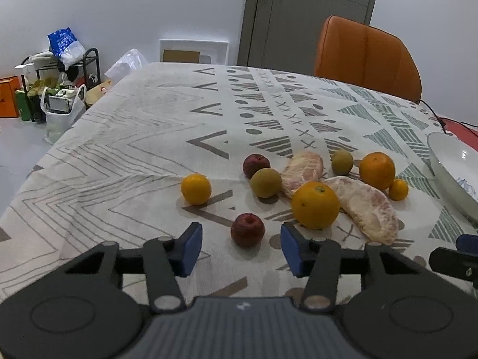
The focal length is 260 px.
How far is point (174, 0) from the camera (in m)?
1.322
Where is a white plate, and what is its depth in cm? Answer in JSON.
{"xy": [452, 161], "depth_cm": 31.6}
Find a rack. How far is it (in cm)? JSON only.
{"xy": [90, 57], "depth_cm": 139.6}
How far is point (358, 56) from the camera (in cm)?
74.2
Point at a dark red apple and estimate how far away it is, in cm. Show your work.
Position in the image: (248, 228)
Edges: (235, 242), (259, 218)
Apparent size = sqrt((259 - 235)^2 + (242 - 218)^2) = 34 px
Actual size ≈ 2.4 cm
Distance = focal length * actual size / apparent size = 260 * 2.4 / 34 = 18.4 cm
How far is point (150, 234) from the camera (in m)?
0.171
